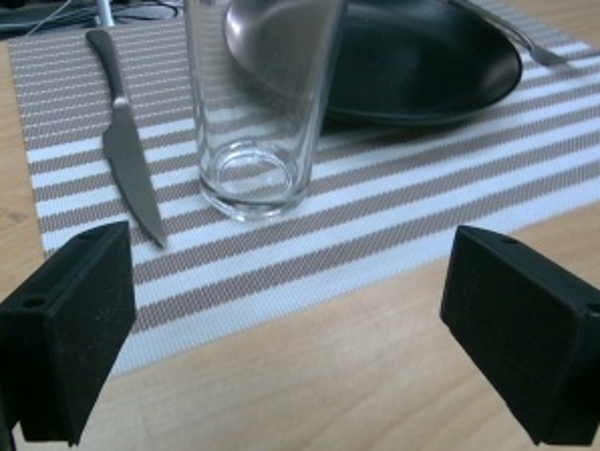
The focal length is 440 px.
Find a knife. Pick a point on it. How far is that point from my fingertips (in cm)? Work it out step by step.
Where the fingertips would meet: at (287, 266), depth ≈ 11.4 cm
Knife: at (119, 137), depth ≈ 25.4 cm
Forward = object depth - fingertip depth = 25.4 - 11.4 = 14.0 cm
Right of the fingertips ≈ -8.5 cm
Down from the fingertips ≈ -6.6 cm
Total distance = √(forward² + right² + down²) = √(14.0² + (-8.5)² + (-6.6)²) = 17.7 cm
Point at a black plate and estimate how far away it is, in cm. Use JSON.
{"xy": [429, 65], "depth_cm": 31.6}
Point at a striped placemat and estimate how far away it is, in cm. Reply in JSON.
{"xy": [574, 141], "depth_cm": 27.6}
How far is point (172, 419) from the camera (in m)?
0.15
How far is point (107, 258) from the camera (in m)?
0.09
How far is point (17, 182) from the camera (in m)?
0.23
